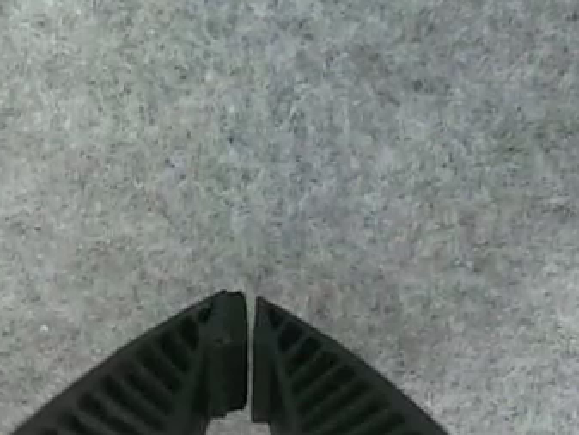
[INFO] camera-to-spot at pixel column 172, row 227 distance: 237 millimetres
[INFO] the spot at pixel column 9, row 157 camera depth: 228 millimetres
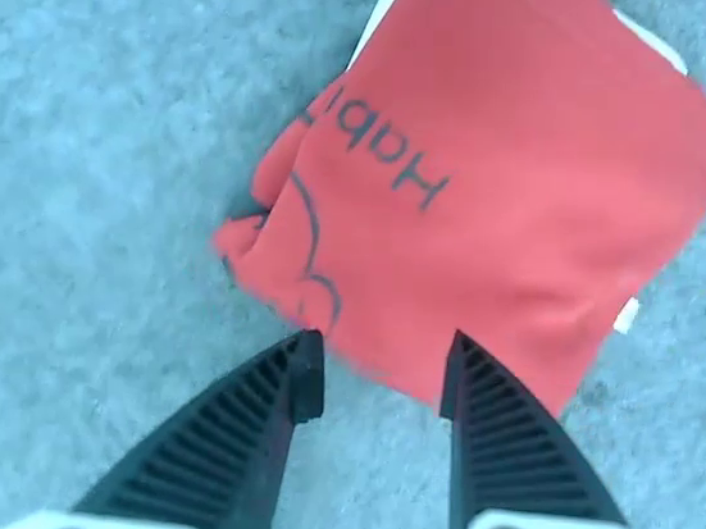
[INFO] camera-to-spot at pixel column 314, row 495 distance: 268 millimetres
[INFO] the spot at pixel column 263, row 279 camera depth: 230 millimetres
